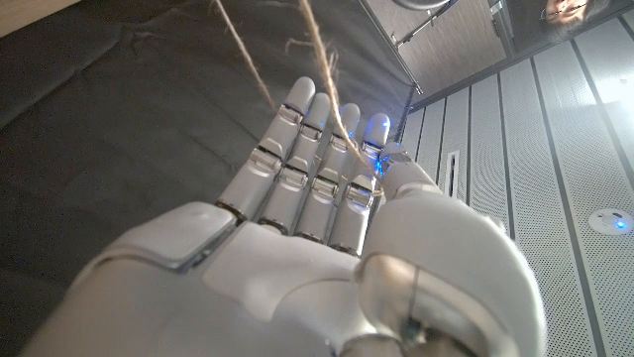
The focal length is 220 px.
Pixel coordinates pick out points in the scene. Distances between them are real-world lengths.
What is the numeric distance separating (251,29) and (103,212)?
0.527 m

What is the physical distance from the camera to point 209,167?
481 millimetres

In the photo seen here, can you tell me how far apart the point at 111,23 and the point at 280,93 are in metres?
0.354

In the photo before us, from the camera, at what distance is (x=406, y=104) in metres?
1.056

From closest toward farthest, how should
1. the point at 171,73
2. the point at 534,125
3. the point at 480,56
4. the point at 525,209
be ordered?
the point at 171,73 → the point at 525,209 → the point at 534,125 → the point at 480,56

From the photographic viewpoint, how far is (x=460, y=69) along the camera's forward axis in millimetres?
1945

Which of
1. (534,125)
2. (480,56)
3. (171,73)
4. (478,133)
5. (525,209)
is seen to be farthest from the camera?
(480,56)

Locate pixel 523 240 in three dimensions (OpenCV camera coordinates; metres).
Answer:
(0.998, 0.247, 1.085)

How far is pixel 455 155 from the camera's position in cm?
167.8

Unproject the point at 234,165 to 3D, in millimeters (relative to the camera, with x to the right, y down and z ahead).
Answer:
(-202, -46, 515)

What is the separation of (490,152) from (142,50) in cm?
182.3

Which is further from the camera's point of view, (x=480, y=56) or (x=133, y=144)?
(x=480, y=56)

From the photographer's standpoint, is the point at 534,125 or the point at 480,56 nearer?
the point at 534,125

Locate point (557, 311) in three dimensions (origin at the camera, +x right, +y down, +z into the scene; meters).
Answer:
(0.944, 0.463, 0.880)

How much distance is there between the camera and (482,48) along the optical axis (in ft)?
5.790

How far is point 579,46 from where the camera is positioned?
1451mm

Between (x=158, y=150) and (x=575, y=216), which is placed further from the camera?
(x=575, y=216)

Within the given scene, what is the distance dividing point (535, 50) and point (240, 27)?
6.904ft

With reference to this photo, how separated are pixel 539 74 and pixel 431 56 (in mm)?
764

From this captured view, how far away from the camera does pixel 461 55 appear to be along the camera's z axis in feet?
6.086

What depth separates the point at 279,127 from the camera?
0.120 metres

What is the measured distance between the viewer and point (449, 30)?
5.772 feet

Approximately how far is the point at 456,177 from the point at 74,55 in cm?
182.9
